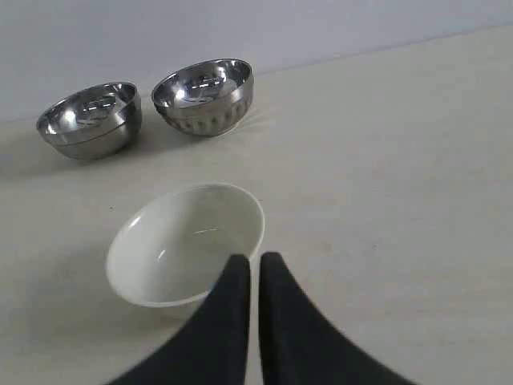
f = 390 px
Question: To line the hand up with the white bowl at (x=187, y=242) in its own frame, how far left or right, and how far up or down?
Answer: 2.4 inches left, then 4.5 inches down

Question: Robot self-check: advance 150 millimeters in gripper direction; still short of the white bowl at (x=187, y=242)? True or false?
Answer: True

